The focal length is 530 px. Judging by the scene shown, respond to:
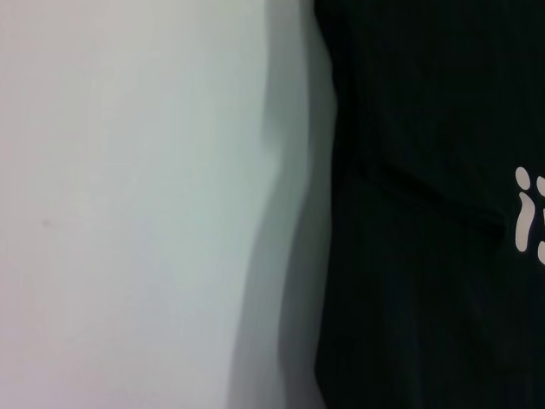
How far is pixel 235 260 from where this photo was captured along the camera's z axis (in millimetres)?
184

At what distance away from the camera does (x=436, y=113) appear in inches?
10.38

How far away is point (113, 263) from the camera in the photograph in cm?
15.8

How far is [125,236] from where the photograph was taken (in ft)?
0.529

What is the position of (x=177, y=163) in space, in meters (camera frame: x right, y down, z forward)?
(-0.032, -0.014, 0.176)

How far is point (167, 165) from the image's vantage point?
6.86 inches

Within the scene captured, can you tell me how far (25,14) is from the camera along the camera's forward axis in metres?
0.155

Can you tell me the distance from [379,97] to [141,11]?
0.351 feet

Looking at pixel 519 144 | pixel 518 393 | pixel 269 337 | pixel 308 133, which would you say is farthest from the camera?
pixel 519 144

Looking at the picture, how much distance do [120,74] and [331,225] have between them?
3.92 inches

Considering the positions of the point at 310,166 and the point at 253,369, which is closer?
the point at 253,369

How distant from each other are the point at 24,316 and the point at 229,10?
130mm

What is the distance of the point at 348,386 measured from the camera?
0.651 ft

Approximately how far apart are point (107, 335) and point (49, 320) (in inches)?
0.66

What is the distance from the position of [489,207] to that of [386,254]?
8.4cm

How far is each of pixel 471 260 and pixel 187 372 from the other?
156 millimetres

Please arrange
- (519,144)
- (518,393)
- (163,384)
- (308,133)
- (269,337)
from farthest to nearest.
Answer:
(519,144) > (518,393) > (308,133) > (269,337) > (163,384)

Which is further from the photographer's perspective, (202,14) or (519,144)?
(519,144)

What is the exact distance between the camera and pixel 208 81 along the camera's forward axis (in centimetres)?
19.0

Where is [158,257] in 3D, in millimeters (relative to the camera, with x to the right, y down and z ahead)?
(-36, 17, 166)

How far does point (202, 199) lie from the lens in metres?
0.180

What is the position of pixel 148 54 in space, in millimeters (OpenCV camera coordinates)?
(-41, -50, 177)

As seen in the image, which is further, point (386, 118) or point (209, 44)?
point (386, 118)
